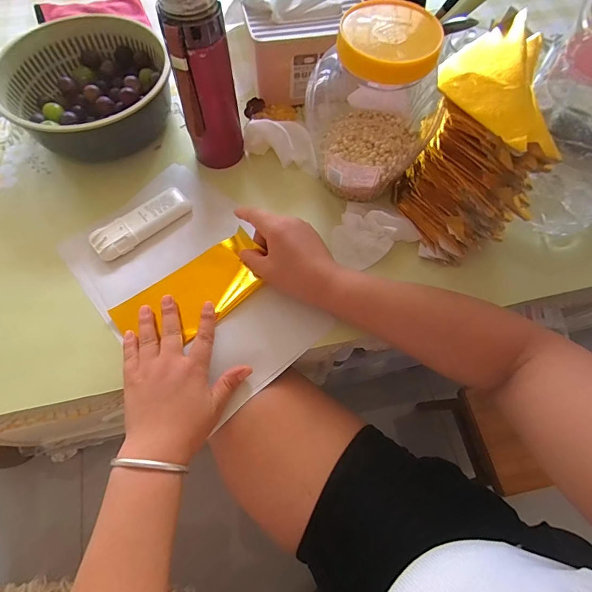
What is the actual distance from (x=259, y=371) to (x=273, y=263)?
0.119 m

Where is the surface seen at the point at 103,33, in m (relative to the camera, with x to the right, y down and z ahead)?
(-0.287, -0.392, 0.550)

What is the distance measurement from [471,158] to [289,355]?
0.286 metres

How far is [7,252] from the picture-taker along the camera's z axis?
1.497ft

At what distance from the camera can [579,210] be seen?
47.7cm

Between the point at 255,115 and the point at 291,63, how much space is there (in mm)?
83

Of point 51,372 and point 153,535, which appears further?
point 51,372

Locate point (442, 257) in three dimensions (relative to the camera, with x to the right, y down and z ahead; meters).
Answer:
(0.178, -0.047, 0.452)

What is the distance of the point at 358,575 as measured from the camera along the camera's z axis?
1.493 ft

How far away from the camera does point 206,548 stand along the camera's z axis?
2.676ft

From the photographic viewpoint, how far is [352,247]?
0.457 m

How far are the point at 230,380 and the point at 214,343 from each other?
0.054 metres

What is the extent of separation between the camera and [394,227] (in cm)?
45.0

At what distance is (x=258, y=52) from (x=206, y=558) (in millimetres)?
962

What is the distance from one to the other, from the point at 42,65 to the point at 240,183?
0.352m

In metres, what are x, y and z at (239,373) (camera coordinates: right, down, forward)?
(-0.059, 0.080, 0.382)

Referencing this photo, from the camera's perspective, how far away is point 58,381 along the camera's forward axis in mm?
406

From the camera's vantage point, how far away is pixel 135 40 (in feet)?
1.777

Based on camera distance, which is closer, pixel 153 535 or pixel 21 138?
pixel 153 535

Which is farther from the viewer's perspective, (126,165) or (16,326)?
(126,165)

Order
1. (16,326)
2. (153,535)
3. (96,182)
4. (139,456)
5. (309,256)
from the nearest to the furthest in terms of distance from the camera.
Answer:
(153,535) < (139,456) < (309,256) < (16,326) < (96,182)

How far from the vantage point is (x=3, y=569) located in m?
0.686

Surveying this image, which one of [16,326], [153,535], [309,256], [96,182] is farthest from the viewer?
[96,182]
